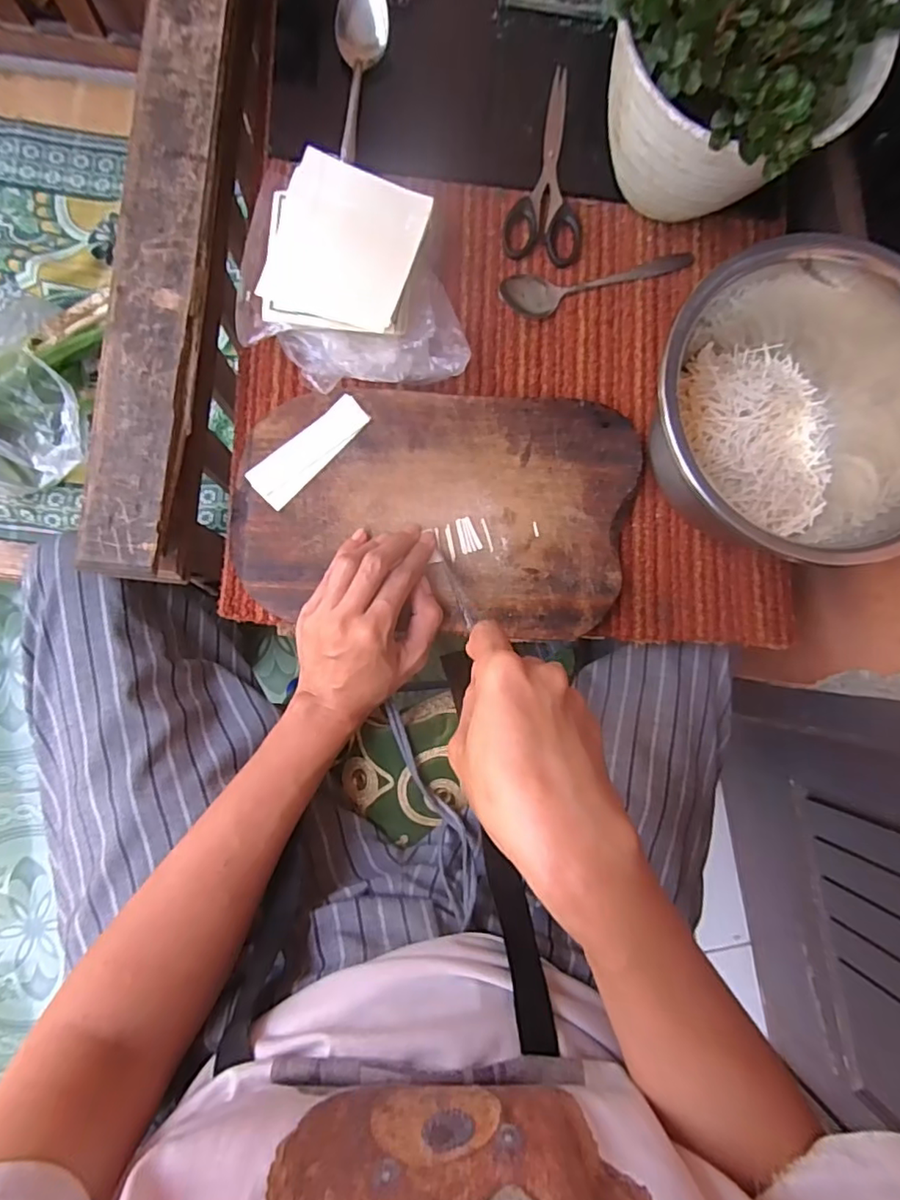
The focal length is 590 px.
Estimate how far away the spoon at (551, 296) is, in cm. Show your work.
Opposite edges: (499, 291), (691, 265)
True span parallel to the image plane: about 15.8 cm
Span in the image = sqrt((691 - 499)^2 + (291 - 265)^2) = 194 px
Depth = focal length * true span / span in the image = 590 * 15.8 / 194 = 48.1 cm
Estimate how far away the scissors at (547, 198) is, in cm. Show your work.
Opposite edges: (558, 65), (558, 268)
True span parallel to the image plane: about 16.8 cm
Span in the image = 268 - 65 = 203 px
Depth = focal length * true span / span in the image = 590 * 16.8 / 203 = 48.8 cm
